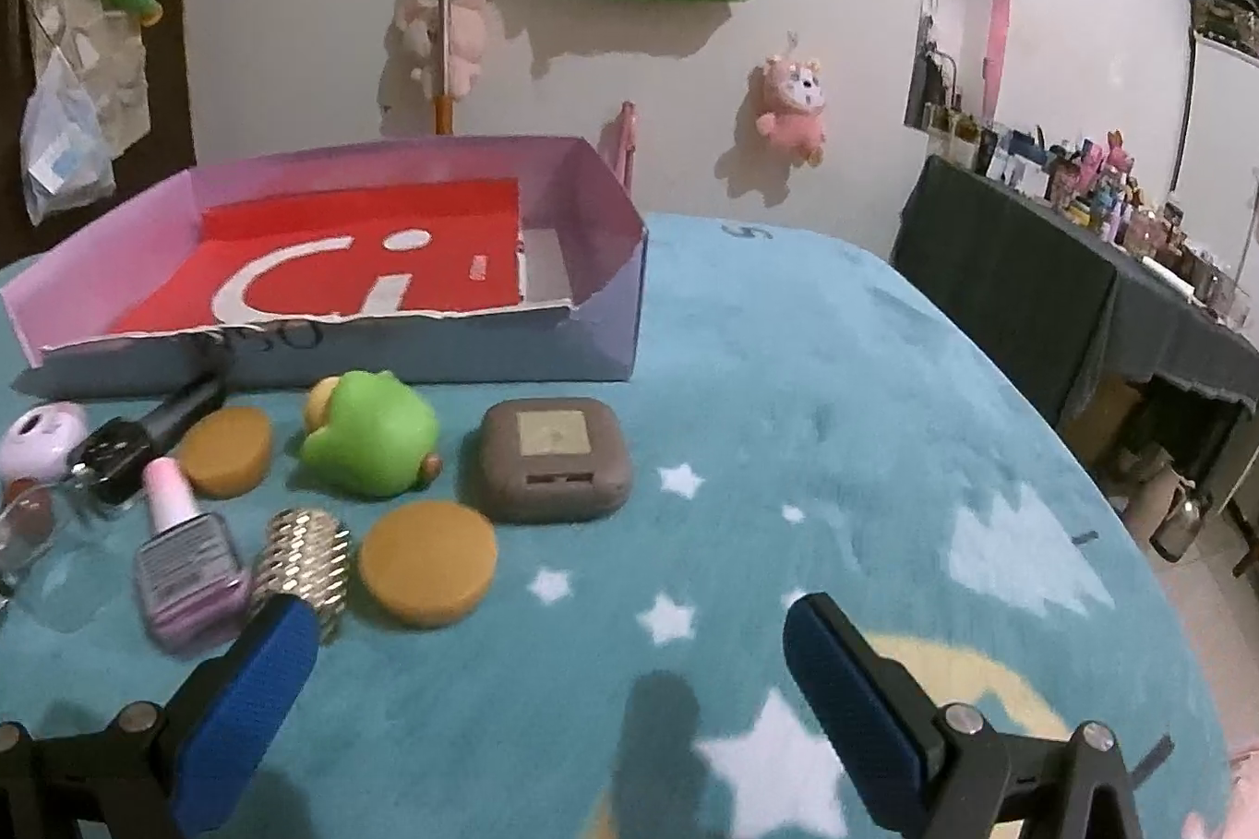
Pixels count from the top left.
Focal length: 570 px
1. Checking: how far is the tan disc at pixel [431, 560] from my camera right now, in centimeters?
About 14.3 centimeters from the camera.
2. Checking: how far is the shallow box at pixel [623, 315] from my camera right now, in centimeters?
About 21.6 centimeters from the camera.
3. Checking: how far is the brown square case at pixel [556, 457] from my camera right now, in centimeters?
About 17.4 centimeters from the camera.
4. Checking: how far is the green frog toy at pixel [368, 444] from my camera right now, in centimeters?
About 16.8 centimeters from the camera.
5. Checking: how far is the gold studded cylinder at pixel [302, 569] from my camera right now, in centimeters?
About 13.1 centimeters from the camera.
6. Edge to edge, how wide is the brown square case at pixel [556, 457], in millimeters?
I'd estimate 49 millimeters.
